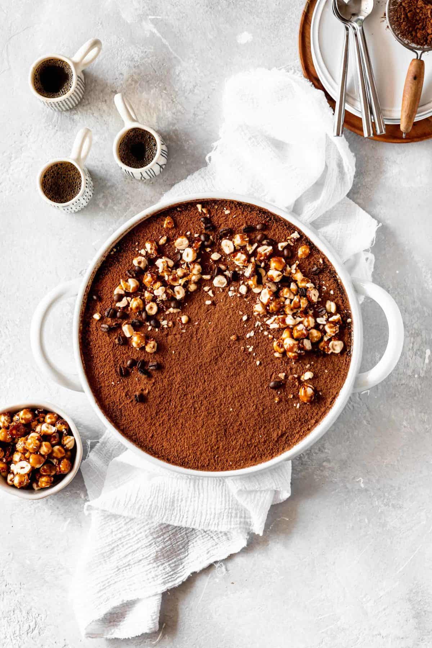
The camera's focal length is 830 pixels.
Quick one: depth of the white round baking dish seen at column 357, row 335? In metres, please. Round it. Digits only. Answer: 0.80
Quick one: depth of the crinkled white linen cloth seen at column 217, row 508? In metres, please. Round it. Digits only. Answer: 0.87
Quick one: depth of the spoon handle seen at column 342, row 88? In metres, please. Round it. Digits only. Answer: 0.84
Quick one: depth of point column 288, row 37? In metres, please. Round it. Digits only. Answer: 0.90
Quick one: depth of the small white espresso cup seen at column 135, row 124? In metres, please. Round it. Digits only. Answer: 0.88
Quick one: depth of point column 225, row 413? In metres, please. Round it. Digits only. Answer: 0.82
